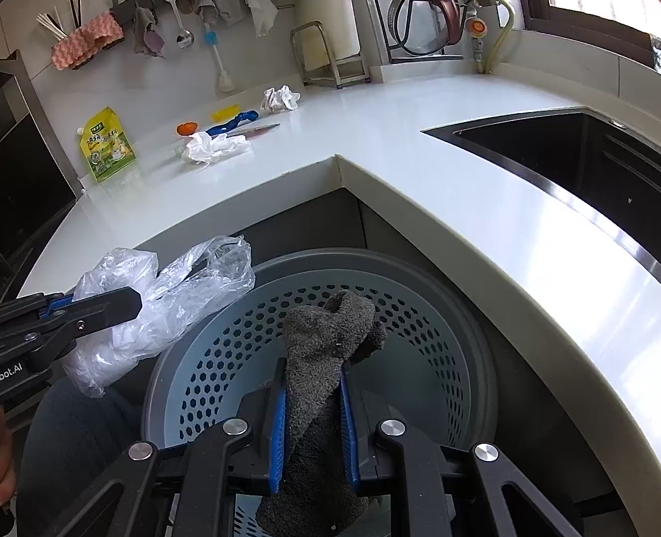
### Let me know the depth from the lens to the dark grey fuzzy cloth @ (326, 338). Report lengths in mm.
103 mm

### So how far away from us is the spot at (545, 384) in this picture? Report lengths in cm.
11.9 cm

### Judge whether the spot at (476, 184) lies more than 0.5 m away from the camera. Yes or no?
no

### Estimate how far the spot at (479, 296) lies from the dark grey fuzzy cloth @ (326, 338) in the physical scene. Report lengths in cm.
10.5 cm

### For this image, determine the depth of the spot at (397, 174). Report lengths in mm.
222 mm

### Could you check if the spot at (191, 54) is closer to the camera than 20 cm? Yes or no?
no

